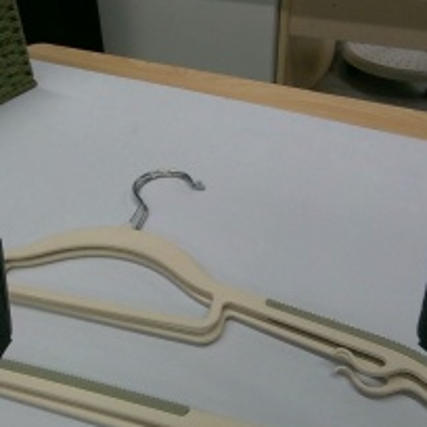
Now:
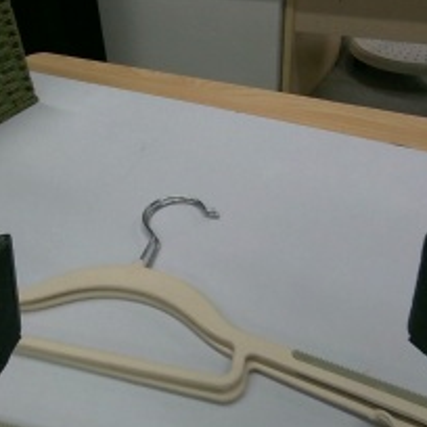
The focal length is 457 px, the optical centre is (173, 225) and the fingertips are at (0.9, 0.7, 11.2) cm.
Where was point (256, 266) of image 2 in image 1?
[237, 230]
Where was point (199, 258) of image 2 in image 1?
[185, 223]
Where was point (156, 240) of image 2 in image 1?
[145, 207]
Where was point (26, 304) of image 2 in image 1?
[21, 262]
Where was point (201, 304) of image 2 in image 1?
[185, 261]
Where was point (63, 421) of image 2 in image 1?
[54, 358]
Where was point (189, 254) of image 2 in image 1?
[176, 218]
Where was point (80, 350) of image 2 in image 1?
[70, 299]
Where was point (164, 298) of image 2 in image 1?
[150, 256]
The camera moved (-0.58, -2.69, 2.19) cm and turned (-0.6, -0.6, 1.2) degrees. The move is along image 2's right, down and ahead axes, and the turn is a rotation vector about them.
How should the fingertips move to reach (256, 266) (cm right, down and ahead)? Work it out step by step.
Same point in image 1: (237, 230)
Lens distortion: small
Without the rotation = (237, 230) rotated by (0.6, 0.6, -1.2) degrees = (242, 224)
Parallax in y = 224 - 266 = -42 px
Pixels from centre = 224 - 225 = -1 px
Depth = (focal length * move down - pixels from centre * move ahead) / parallax = (457 * (-2.69) - (-1) * 2.19) / (-42) = (-1229.33 - (-2.19)) / (-42) = -1227.14 / (-42) = 29.2 cm
Right of the camera = (x - centre x) * depth / focal length = (256 - 173) * 29.2 / 457 = 5.3 cm
Down from the camera = (y - centre y) * depth / focal length = (266 - 225) * 29.2 / 457 = 2.6 cm
From the fingertips = (right, down, depth) - fingertips = (5.3, 2.6, 29.2) - (0.9, 0.7, 11.2) = (4.4, 1.9, 18.0) cm
Between the fingers? no
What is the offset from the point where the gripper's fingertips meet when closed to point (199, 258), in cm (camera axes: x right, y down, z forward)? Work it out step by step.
Same point in image 1: (185, 223)
Lens distortion: small
Without the rotation = (185, 223) rotated by (0.6, 0.6, -1.2) degrees = (190, 218)
Parallax in y = 218 - 258 = -40 px
Pixels from centre = 218 - 225 = -7 px
Depth = (focal length * move down - pixels from centre * move ahead) / parallax = (457 * (-2.69) - (-7) * 2.19) / (-40) = (-1229.33 - (-15.33)) / (-40) = -1214 / (-40) = 30.4 cm
Right of the camera = (x - centre x) * depth / focal length = (199 - 173) * 30.4 / 457 = 1.7 cm
Down from the camera = (y - centre y) * depth / focal length = (258 - 225) * 30.4 / 457 = 2.2 cm
From the fingertips = (right, down, depth) - fingertips = (1.7, 2.2, 30.4) - (0.9, 0.7, 11.2) = (0.8, 1.5, 19.2) cm
Between the fingers? no
